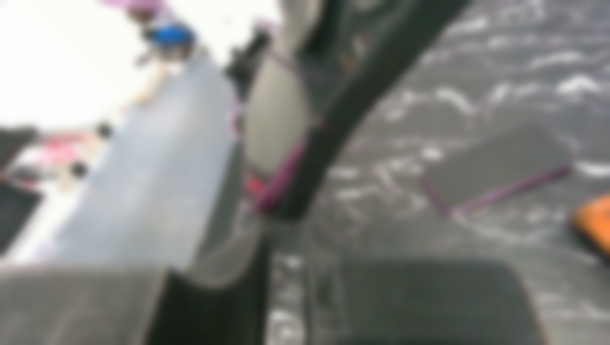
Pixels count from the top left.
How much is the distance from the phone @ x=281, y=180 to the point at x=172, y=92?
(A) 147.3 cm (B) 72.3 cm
(B)
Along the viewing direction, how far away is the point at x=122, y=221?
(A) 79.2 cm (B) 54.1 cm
(B)
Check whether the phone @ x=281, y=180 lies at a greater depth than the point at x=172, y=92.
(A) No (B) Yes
(A)
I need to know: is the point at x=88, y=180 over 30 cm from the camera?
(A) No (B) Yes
(B)
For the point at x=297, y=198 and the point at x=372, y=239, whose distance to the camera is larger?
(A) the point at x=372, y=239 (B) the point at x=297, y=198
(A)
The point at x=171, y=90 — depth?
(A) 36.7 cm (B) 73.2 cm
(B)
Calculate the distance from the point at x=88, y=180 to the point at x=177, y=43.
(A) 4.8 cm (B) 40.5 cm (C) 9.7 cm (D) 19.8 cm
(B)
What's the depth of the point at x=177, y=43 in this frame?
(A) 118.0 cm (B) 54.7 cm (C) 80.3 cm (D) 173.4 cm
(C)
